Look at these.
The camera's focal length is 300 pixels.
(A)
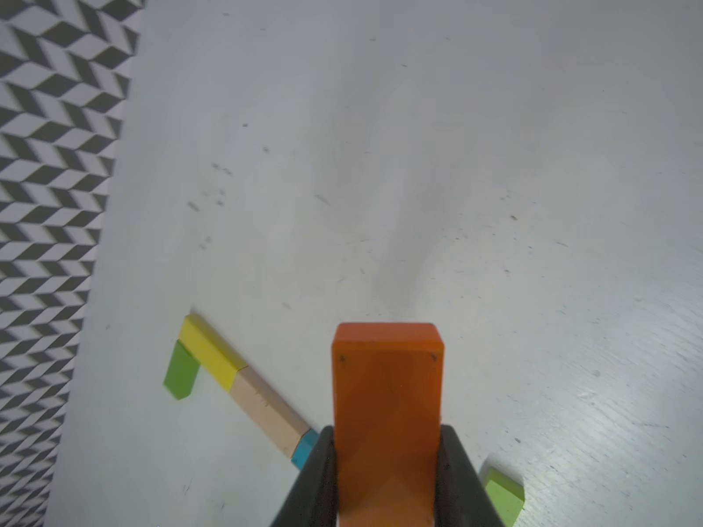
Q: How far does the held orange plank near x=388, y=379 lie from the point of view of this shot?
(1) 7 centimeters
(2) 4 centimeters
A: (1) 7 centimeters
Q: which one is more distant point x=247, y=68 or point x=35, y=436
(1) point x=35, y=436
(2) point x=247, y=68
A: (1) point x=35, y=436
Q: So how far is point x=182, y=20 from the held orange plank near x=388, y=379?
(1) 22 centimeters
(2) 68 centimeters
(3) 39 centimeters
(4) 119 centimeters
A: (3) 39 centimeters
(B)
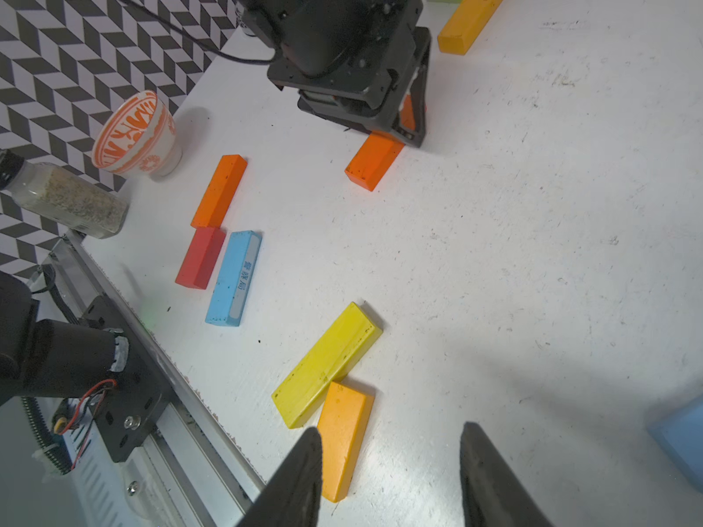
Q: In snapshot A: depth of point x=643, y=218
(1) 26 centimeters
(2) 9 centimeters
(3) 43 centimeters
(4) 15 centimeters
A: (4) 15 centimeters
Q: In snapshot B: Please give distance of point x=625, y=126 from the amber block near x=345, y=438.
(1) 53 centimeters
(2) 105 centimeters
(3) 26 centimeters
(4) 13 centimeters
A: (3) 26 centimeters
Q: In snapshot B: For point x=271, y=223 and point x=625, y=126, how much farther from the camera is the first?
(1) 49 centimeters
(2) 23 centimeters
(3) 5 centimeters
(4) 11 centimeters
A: (4) 11 centimeters
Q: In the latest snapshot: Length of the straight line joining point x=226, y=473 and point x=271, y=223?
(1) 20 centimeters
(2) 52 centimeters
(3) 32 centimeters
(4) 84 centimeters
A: (1) 20 centimeters
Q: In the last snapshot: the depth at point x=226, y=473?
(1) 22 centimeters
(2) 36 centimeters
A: (1) 22 centimeters
